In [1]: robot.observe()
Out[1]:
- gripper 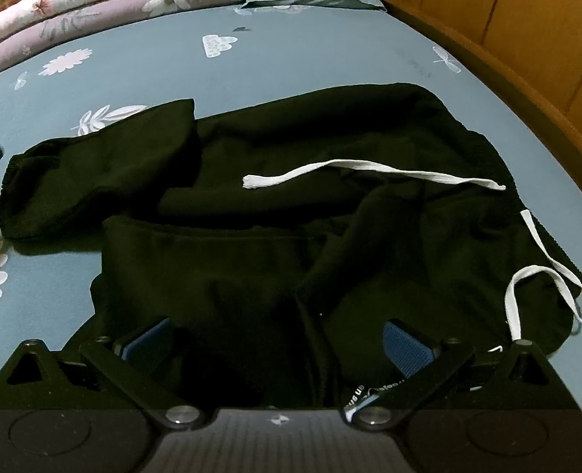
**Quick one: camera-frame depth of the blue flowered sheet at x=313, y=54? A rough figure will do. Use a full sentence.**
The blue flowered sheet at x=313, y=54 lies at roughly 53cm from the camera.

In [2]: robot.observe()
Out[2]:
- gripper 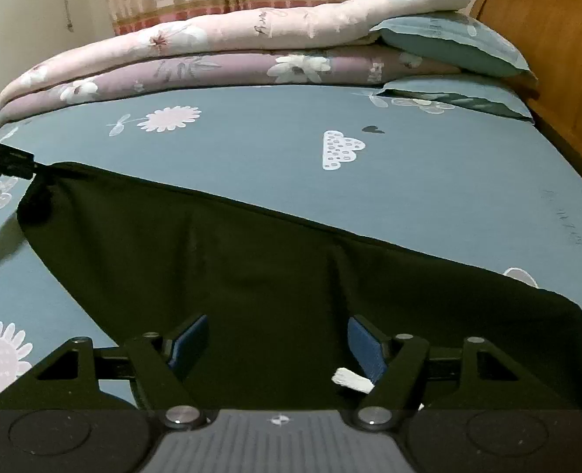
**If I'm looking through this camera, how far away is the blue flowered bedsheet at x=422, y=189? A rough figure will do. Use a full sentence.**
The depth of the blue flowered bedsheet at x=422, y=189 is 42cm.

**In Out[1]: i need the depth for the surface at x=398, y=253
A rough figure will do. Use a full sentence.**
The scene depth at the surface at x=398, y=253 is 25cm.

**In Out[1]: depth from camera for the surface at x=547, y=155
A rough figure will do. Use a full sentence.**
The surface at x=547, y=155 lies at roughly 41cm from the camera.

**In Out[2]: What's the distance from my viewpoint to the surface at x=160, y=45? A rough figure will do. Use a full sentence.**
From the look of it, the surface at x=160, y=45 is 77cm from the camera.

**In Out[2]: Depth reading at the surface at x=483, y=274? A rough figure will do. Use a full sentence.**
The z-distance from the camera to the surface at x=483, y=274 is 29cm.

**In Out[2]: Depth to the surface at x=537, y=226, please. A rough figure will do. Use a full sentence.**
Looking through the camera, the surface at x=537, y=226 is about 37cm away.

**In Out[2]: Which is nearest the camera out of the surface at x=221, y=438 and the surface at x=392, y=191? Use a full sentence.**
Checking the surface at x=221, y=438 against the surface at x=392, y=191, the one with less depth is the surface at x=221, y=438.

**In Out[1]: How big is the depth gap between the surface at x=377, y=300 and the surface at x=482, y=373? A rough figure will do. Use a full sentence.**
Relative to the surface at x=482, y=373, the surface at x=377, y=300 is further back by 15cm.

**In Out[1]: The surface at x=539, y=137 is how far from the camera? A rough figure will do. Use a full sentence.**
From where the picture was taken, the surface at x=539, y=137 is about 44cm away.

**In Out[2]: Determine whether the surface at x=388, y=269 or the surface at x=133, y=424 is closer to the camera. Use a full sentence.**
The surface at x=388, y=269 and the surface at x=133, y=424 differ in depth, and the closer of them is the surface at x=133, y=424.

